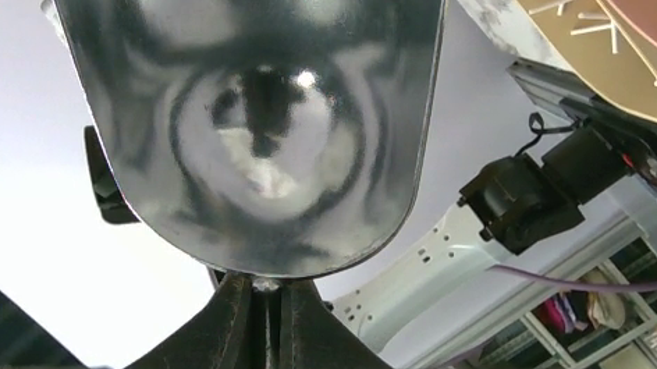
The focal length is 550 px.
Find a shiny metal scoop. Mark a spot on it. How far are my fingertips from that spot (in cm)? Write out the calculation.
Where the fingertips would meet: at (273, 267), depth ~ 14.9 cm
Shiny metal scoop: at (251, 3), depth ~ 8.3 cm
Ahead = object depth - fingertip depth = 8.3 - 14.9 = -6.6 cm
Right of the fingertips ~ -0.1 cm
Down from the fingertips ~ -4.9 cm
Distance = sqrt(ahead**2 + right**2 + down**2) = sqrt((-6.6)**2 + (-0.1)**2 + (-4.9)**2) = 8.2 cm
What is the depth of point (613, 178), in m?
0.520
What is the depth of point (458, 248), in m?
0.543
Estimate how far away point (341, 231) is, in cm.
10.9
